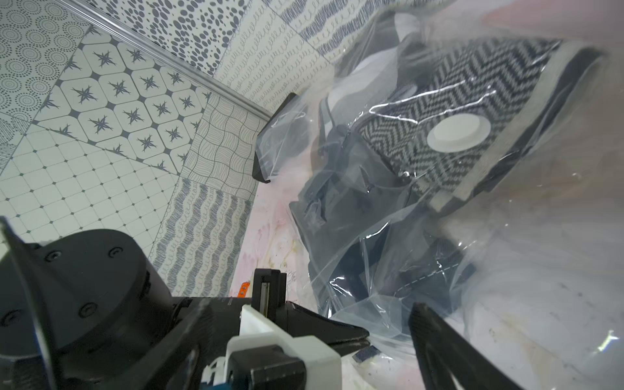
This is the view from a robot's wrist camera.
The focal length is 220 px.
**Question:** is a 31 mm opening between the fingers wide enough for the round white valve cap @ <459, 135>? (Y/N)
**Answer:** N.

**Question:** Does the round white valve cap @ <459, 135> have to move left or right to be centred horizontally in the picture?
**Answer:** Left.

